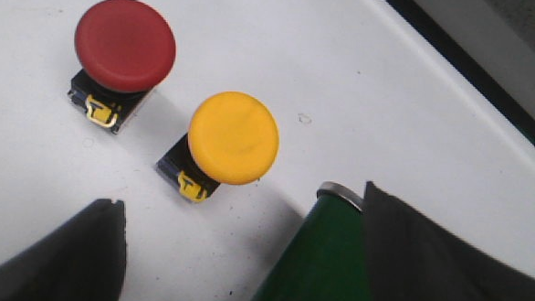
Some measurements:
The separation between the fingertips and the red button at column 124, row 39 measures 9.9 cm.
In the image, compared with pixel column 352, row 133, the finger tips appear lower.
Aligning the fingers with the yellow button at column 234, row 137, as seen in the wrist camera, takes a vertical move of 0.4 cm up.
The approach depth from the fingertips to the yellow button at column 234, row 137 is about 6.9 cm.
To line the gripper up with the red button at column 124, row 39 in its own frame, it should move 4.5 cm left and 4.1 cm up.
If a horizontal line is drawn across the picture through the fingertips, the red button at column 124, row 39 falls above it.
